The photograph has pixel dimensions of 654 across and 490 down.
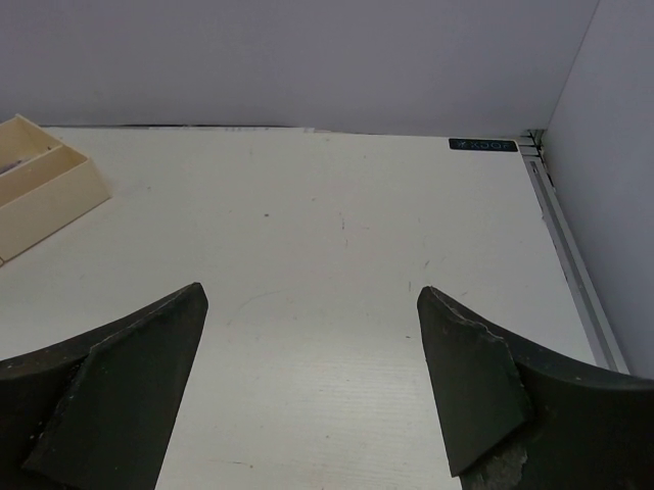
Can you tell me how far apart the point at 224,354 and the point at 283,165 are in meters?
0.336

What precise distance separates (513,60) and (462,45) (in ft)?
0.282

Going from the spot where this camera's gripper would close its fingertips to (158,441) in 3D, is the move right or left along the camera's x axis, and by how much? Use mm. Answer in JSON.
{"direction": "left", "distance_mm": 41}

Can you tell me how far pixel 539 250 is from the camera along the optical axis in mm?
510

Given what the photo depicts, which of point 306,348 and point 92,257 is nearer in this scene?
point 306,348

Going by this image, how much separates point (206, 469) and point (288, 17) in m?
0.617

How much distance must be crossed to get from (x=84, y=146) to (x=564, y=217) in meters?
0.807

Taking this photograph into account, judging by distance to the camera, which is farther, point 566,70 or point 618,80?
point 566,70

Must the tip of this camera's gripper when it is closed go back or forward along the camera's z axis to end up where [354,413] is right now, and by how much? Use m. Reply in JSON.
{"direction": "forward", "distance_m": 0.235}

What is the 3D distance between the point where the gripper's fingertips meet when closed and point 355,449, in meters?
0.271

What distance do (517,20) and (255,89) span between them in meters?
0.430

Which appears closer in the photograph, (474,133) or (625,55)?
(625,55)

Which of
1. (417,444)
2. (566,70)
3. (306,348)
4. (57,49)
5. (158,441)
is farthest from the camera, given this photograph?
(57,49)

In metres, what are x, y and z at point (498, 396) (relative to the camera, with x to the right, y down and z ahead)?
(0.036, 0.030, 0.083)

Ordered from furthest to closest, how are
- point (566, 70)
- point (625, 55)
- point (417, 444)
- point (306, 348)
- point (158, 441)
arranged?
point (566, 70) > point (625, 55) > point (306, 348) > point (417, 444) > point (158, 441)

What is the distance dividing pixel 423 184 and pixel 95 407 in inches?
22.71

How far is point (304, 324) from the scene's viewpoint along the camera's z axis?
0.453m

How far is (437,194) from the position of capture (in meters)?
0.590

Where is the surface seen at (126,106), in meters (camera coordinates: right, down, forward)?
(-0.388, -0.279, 0.766)

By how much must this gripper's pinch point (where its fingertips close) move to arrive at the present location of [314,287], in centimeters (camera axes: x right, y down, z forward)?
(-1.0, 2.8, 33.8)

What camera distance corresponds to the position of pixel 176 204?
60.0 cm

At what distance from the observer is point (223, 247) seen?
1.760 ft

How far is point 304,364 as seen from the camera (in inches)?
16.54

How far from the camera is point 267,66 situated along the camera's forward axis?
2.226 ft

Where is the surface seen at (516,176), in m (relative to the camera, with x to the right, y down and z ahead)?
(0.290, -0.115, 0.611)

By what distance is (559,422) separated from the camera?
0.061 metres

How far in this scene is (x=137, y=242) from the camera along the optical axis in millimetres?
551
